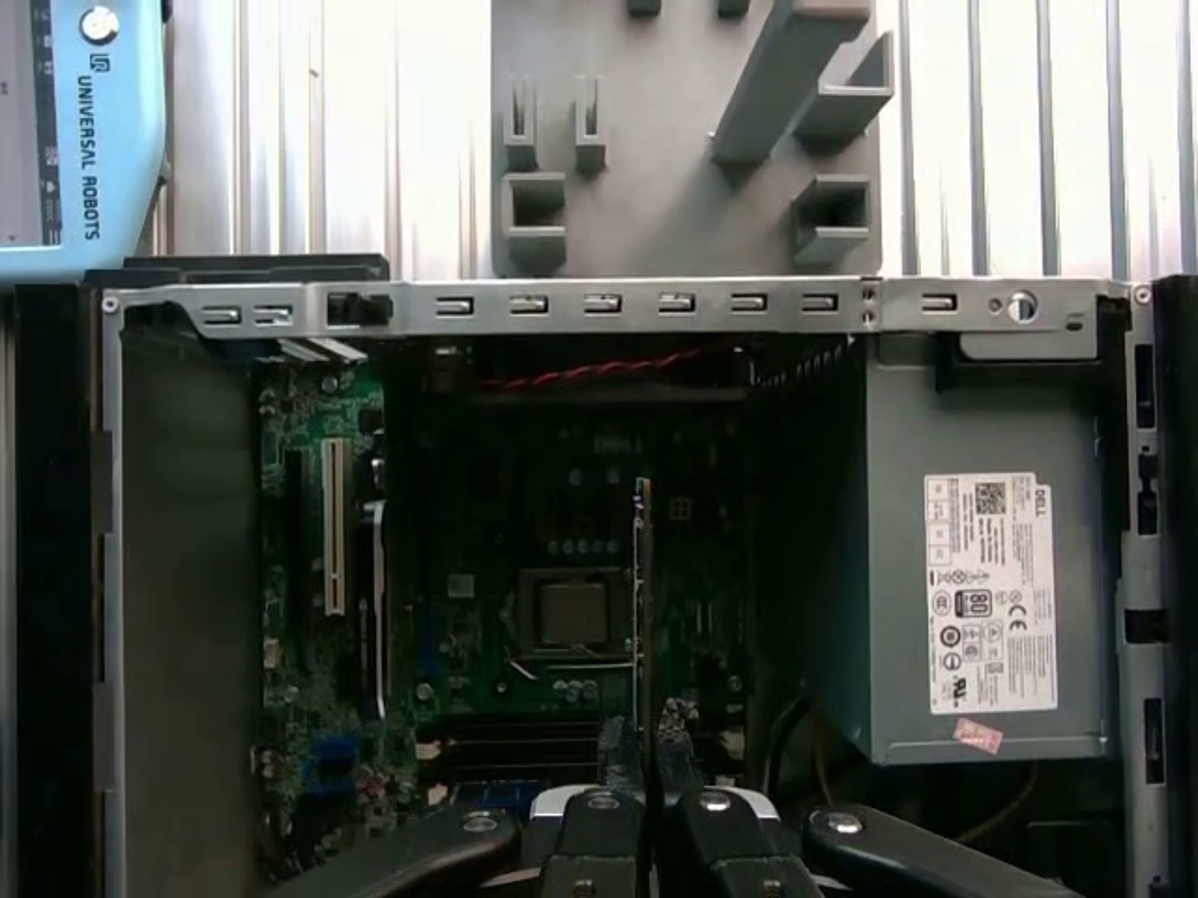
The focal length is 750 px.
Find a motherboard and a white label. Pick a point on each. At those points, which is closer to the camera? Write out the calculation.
Motherboard: pixel (455, 644), depth ≈ 37.2 cm
White label: pixel (993, 593), depth ≈ 23.9 cm
Compare the depths: 23.9 < 37.2
Closer to the camera: white label
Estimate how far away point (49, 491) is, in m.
0.215
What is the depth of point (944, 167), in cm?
40.1
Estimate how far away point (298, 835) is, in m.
0.361
